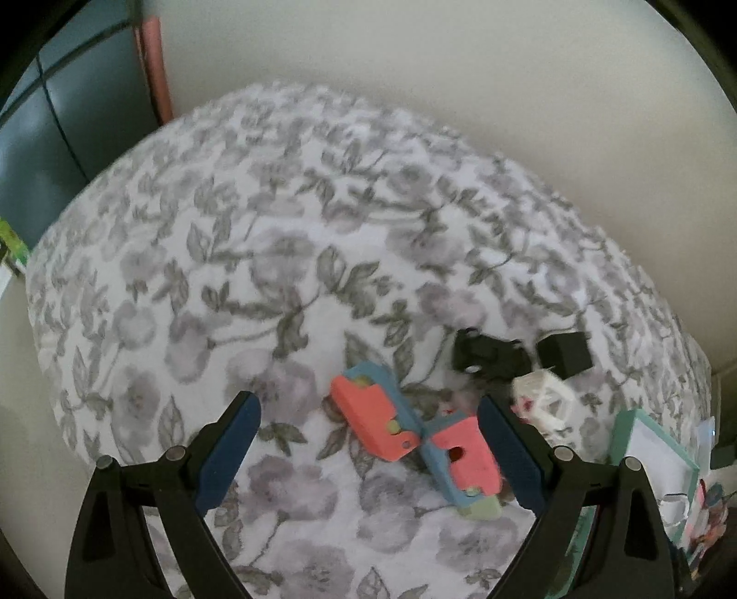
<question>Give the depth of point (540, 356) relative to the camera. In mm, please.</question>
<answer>Around 224 mm.</answer>
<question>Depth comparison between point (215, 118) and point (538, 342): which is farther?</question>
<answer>Point (215, 118) is further.</answer>
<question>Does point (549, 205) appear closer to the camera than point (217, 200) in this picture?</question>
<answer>no</answer>
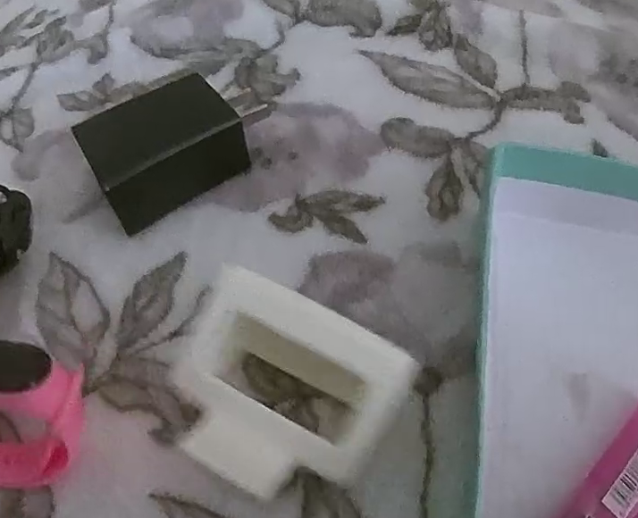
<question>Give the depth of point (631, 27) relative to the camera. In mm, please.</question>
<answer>Around 247 mm.</answer>
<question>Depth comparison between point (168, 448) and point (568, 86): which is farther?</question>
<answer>Point (568, 86) is further.</answer>
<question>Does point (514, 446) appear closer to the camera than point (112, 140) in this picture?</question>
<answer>yes</answer>
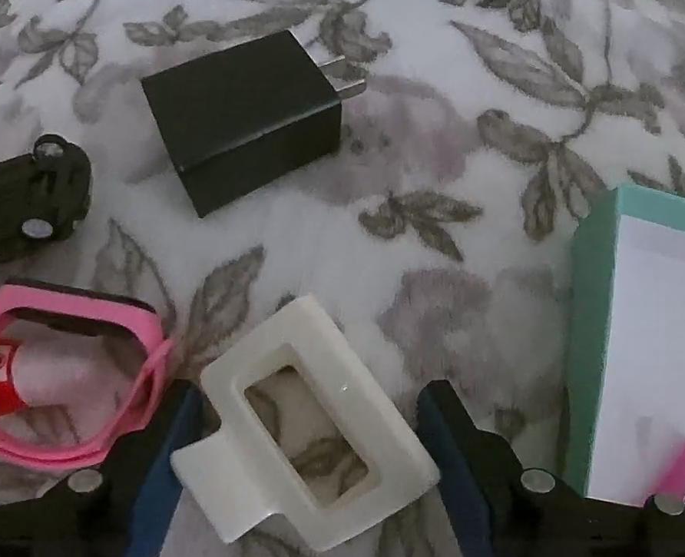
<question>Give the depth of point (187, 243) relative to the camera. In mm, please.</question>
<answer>Around 138 mm.</answer>
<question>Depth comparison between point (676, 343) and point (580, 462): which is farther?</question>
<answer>Point (676, 343) is further.</answer>
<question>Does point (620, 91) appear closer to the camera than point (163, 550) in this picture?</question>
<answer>no</answer>
